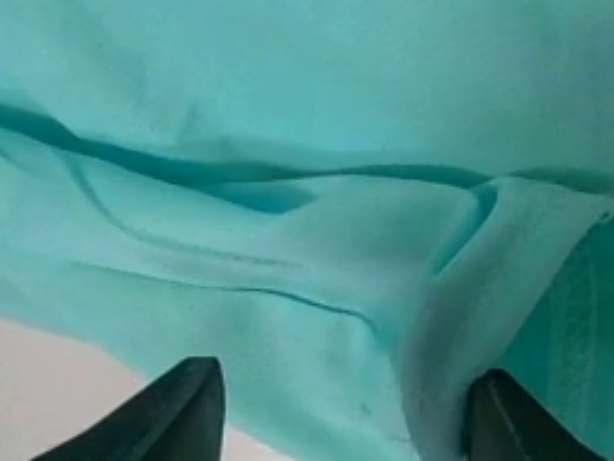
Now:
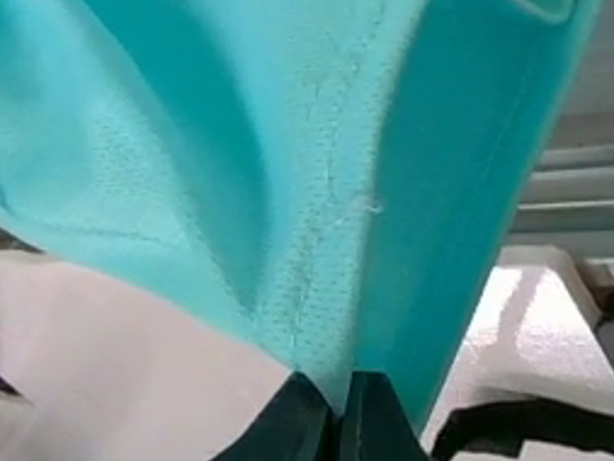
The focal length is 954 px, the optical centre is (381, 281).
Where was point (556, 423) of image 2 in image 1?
out of view
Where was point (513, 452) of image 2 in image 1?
out of view
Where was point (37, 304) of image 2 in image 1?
out of view
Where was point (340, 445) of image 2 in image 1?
on the gripper
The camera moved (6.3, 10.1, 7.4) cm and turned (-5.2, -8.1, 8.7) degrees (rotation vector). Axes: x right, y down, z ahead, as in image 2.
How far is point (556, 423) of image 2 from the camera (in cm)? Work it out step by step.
Same point in image 1: out of view, so can't triangulate
Depth by eye ≈ 27.2 cm
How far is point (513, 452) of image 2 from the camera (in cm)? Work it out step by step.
Same point in image 1: out of view, so can't triangulate
Depth by eye ≈ 28.4 cm
